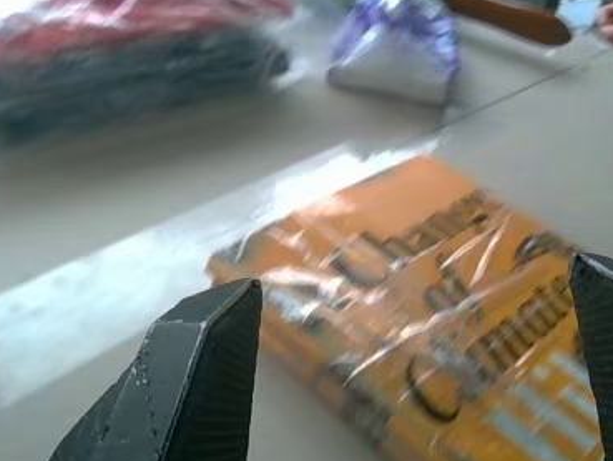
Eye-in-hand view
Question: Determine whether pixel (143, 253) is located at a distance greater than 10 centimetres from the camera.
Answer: Yes.

